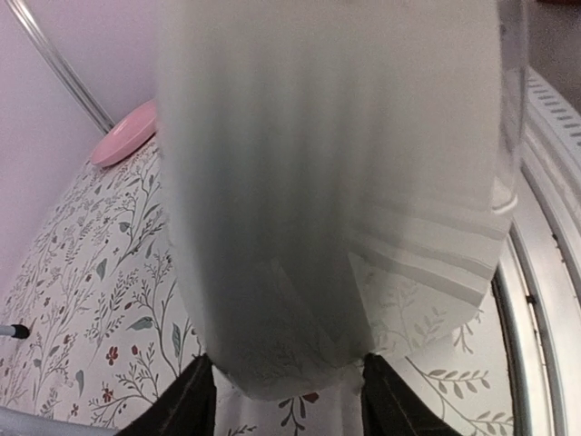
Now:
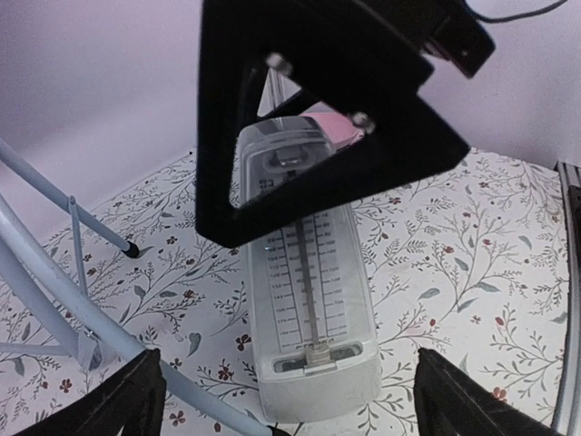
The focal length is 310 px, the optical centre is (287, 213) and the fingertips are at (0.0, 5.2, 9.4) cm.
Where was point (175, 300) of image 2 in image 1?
[59, 351]
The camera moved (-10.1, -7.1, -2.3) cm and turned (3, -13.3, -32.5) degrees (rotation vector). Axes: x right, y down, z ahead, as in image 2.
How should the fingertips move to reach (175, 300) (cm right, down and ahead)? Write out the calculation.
Same point in image 1: (59, 351)
Lens distortion: too large to triangulate
Depth by eye ≈ 31.5 cm
Right of the camera ≈ -12.3 cm
Down from the camera ≈ 9.4 cm
From the fingertips = (right, down, depth) - fingertips = (-12.3, 9.4, 31.5) - (0.0, 5.2, 9.4) = (-12.3, 4.2, 22.1) cm
Would the fingertips close on that exact spot? no
